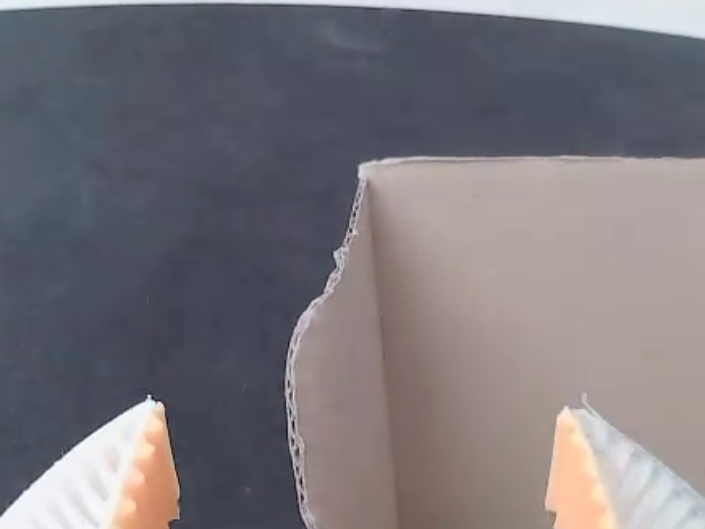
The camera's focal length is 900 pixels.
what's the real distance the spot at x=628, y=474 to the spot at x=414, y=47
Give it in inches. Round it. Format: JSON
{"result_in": 22}

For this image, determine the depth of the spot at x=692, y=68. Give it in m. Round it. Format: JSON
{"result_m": 0.73}

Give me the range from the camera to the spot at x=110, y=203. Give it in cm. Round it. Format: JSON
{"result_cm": 45}

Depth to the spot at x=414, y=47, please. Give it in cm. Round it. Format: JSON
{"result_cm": 64}

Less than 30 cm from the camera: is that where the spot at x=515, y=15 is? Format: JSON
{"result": false}

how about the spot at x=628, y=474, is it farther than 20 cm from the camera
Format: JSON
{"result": false}

